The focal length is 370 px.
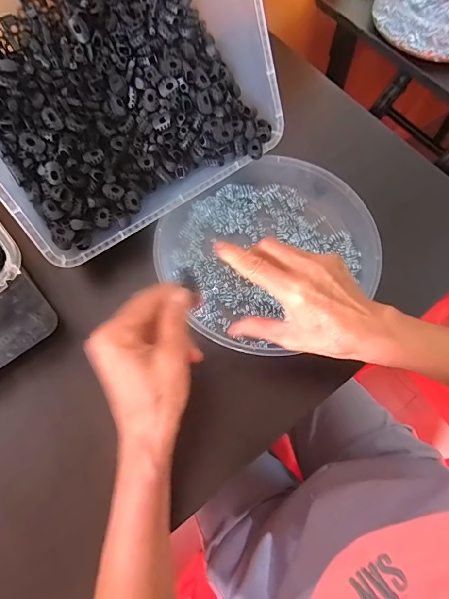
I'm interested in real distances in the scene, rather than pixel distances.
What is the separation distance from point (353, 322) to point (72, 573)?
33.5 centimetres

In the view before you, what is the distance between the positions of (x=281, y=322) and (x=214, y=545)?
1.163 feet

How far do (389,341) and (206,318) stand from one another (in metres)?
0.18

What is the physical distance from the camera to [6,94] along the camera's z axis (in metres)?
0.37

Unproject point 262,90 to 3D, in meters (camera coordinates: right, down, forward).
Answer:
(0.042, -0.231, 0.416)

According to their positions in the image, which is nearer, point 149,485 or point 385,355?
point 149,485

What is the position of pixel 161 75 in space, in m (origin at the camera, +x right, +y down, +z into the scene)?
(-0.066, -0.239, 0.407)

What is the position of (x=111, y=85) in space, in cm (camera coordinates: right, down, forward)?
(-11.8, -22.6, 40.6)

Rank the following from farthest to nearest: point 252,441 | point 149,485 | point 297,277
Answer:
point 252,441, point 297,277, point 149,485

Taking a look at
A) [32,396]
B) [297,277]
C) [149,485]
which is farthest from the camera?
[32,396]

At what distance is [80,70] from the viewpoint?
1.327ft

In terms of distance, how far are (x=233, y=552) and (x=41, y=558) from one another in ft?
0.77

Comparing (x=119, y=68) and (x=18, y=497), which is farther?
(x=119, y=68)

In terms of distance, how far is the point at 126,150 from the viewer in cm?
41.1

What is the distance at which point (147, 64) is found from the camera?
1.353 ft

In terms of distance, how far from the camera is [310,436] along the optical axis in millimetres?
538

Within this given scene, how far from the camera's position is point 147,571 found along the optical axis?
257 mm

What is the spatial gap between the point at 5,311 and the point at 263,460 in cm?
40.0

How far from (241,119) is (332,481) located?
41.7cm

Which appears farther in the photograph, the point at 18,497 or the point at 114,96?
the point at 114,96

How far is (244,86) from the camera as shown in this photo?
0.44 meters

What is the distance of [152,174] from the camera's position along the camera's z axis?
425mm

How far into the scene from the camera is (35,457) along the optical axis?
367 mm
